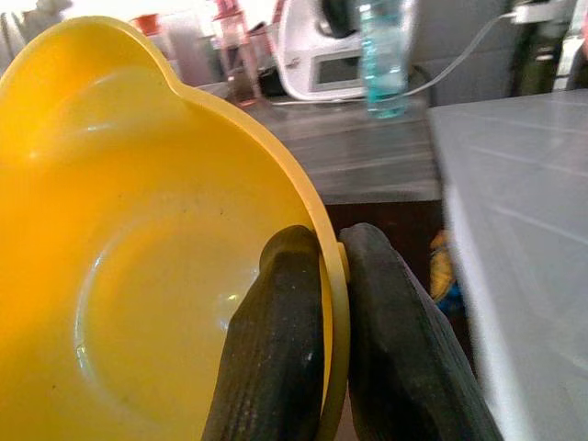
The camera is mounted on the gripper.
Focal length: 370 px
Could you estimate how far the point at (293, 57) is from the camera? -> About 80.0 centimeters
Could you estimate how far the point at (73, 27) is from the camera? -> About 9.5 centimeters
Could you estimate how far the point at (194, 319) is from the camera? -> About 12.9 centimeters
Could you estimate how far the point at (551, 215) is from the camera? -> About 31.5 centimeters
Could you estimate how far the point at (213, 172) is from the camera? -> About 12.0 centimeters
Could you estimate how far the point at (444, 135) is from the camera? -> About 52.8 centimeters
